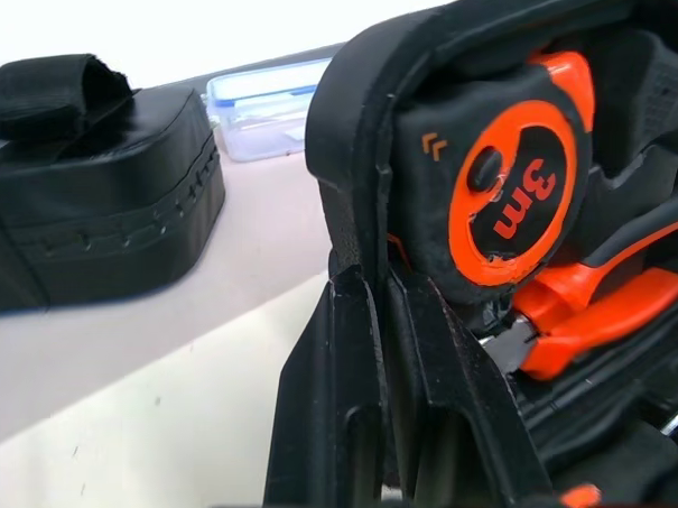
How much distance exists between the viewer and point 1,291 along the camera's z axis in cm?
27.9

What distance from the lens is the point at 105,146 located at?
257 millimetres

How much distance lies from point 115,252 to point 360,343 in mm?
249

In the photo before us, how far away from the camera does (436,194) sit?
8.6 cm

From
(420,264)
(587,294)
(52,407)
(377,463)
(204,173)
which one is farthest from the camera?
(204,173)

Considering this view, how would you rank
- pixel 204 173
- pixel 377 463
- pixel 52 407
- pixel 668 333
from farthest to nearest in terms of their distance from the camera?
pixel 204 173
pixel 52 407
pixel 668 333
pixel 377 463

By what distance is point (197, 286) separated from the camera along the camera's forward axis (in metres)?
0.30

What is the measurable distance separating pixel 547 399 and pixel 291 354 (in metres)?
0.13

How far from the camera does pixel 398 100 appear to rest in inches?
3.03

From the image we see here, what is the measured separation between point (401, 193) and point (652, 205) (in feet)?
0.36

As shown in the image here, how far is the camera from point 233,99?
0.44m

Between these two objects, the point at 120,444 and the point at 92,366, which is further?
the point at 92,366

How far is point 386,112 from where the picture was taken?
0.251 ft

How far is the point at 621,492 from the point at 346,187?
146 millimetres

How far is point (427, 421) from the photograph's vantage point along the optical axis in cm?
6.0

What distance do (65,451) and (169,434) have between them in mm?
50

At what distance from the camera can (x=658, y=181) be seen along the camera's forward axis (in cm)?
14.1

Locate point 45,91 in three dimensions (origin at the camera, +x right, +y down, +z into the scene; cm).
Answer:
(-16.2, -9.0, 24.3)

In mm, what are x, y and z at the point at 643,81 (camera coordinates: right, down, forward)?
(76, -43, 111)

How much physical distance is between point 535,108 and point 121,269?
0.858 feet

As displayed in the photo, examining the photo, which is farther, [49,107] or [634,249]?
[49,107]

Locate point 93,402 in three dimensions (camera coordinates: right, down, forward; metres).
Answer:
(-0.127, 0.077, 0.227)

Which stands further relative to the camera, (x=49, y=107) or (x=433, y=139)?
(x=49, y=107)
